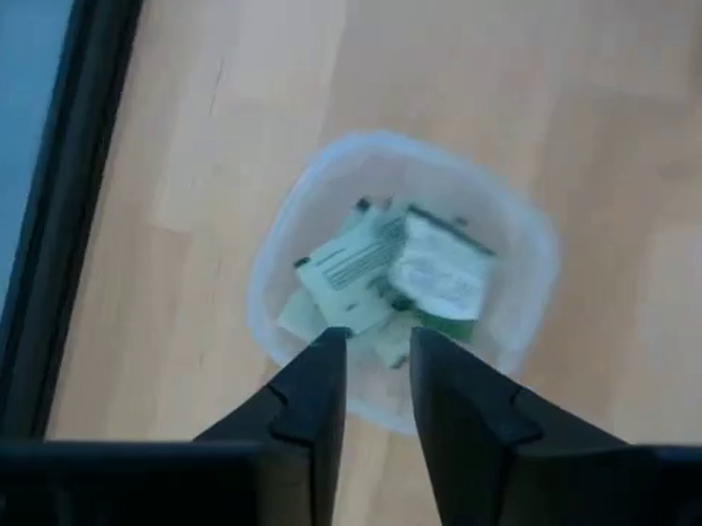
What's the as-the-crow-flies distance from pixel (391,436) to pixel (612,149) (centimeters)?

They're about 14.3 cm apart.

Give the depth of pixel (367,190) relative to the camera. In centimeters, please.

19.8 cm, roughly.

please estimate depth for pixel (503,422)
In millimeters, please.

Estimated at 63 mm.

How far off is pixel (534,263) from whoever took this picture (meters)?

Its depth is about 0.188 m.

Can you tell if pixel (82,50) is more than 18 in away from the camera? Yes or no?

No

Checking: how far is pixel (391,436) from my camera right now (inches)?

7.6 in or so.

